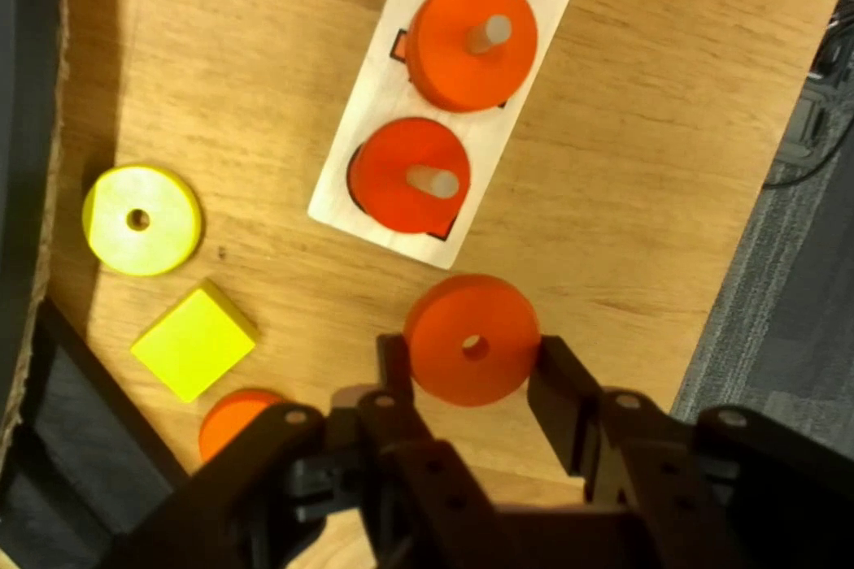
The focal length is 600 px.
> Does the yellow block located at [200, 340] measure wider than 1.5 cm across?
yep
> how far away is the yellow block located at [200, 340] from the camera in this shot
Close to 20.3 cm.
